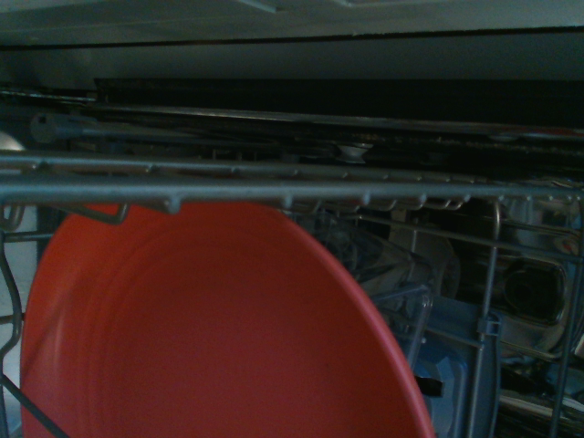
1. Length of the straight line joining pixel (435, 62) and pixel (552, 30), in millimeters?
66 millimeters.
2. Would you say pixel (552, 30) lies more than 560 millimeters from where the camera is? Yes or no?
No.
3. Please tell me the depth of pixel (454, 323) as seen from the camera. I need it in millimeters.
400 millimeters.
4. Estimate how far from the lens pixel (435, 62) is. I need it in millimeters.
336 millimeters.
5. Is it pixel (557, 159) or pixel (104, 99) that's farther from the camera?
Pixel (104, 99).
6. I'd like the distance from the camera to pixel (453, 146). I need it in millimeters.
363 millimeters.
